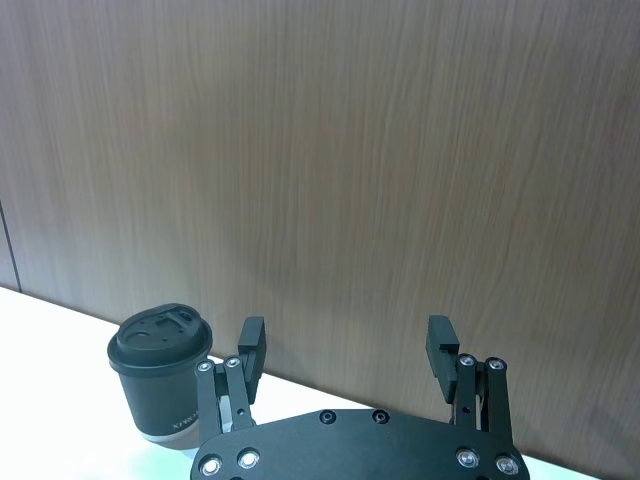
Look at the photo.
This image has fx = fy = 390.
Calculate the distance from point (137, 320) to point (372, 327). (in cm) roughly 22.9 centimetres
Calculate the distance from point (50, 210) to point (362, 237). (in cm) roughly 42.9 centimetres
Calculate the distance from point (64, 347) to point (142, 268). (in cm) roughly 14.2 centimetres
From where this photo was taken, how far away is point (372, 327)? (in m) roughly 0.404 metres
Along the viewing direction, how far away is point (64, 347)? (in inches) roughly 19.5 inches
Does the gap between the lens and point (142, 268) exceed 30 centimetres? yes
